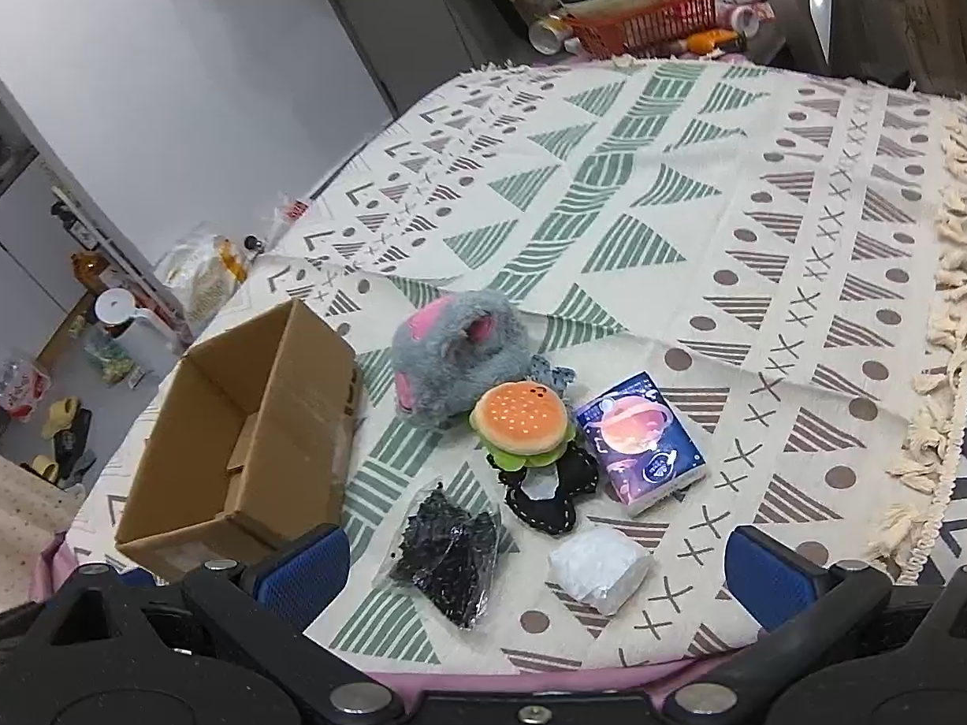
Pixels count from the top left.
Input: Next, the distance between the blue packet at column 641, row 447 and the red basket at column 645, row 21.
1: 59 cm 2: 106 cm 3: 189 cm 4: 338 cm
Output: 1
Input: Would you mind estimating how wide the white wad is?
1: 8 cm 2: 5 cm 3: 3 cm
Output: 2
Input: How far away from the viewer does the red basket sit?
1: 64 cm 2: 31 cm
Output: 1
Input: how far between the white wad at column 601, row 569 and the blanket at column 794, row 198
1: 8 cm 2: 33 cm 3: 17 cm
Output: 2
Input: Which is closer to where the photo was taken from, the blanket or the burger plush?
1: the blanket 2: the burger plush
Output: 2
